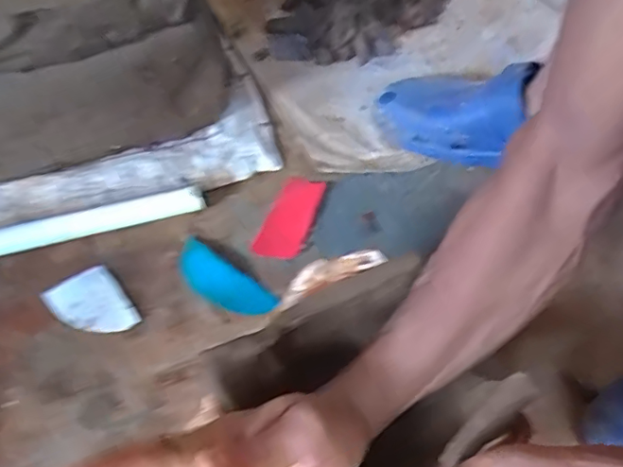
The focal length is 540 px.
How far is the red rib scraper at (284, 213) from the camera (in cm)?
55.0
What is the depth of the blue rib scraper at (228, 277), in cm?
50.1
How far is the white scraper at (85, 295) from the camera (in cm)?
48.7
